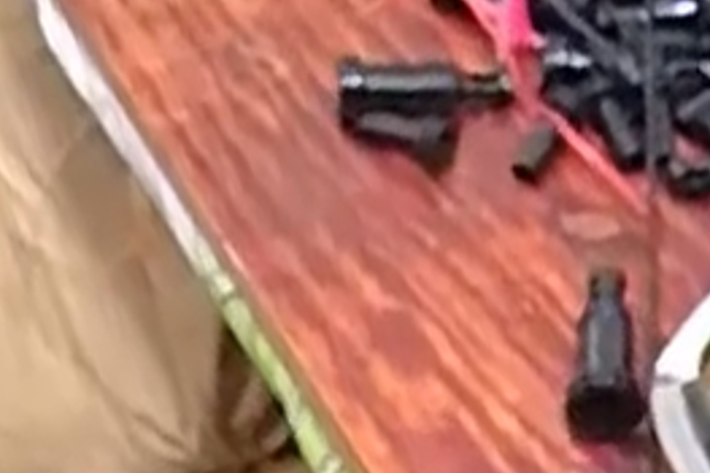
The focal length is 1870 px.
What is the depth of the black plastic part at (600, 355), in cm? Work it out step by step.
Opposite edges: (605, 267), (605, 444)
Real span ≈ 5.7 cm
Span in the image = 444 − 267 = 177 px
Distance from the camera = focal length × real span ÷ span in the image = 1870 × 5.7 ÷ 177 = 60.2 cm
